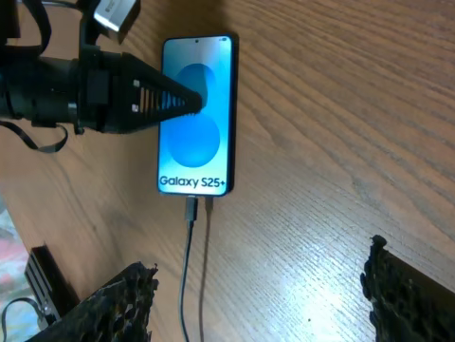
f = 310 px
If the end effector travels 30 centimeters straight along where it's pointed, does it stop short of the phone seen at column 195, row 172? no
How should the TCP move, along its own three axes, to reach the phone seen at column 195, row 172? The gripper should go 51 millimeters left, 56 millimeters down and 201 millimeters forward.
